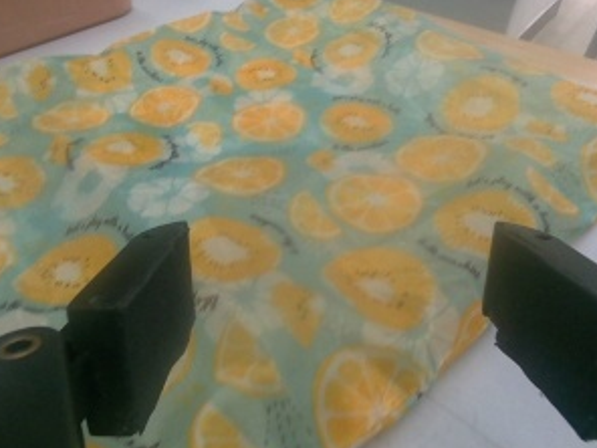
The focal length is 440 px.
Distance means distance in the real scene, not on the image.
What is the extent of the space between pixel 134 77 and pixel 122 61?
0.018m

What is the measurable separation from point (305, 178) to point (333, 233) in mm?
46

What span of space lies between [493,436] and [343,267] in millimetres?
84

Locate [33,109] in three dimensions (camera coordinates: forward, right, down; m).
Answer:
(0.301, -0.182, -0.078)

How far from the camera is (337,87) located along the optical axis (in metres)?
0.319

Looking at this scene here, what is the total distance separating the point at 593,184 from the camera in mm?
228

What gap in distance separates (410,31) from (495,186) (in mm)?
171

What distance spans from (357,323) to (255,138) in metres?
0.153

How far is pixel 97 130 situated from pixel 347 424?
0.238 meters

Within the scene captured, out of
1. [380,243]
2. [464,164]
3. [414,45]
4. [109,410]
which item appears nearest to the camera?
[109,410]

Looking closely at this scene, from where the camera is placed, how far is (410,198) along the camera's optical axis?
22.4 cm

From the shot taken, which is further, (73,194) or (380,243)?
(73,194)

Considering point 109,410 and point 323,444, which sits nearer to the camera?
point 109,410

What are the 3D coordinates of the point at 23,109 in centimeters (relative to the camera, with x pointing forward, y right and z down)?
(30.0, -18.9, -7.8)

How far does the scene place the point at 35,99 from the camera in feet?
1.002

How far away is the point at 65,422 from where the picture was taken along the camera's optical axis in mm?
50

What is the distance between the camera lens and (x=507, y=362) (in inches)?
6.96

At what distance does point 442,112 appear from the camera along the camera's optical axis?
0.283 meters

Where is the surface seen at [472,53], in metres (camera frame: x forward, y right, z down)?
(0.306, 0.123, -0.120)

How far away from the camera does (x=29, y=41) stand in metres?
0.385

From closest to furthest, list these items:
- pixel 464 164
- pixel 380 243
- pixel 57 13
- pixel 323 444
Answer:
pixel 323 444 < pixel 380 243 < pixel 464 164 < pixel 57 13

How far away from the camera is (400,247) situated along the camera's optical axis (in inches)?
7.83

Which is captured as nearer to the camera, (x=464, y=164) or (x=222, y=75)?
(x=464, y=164)
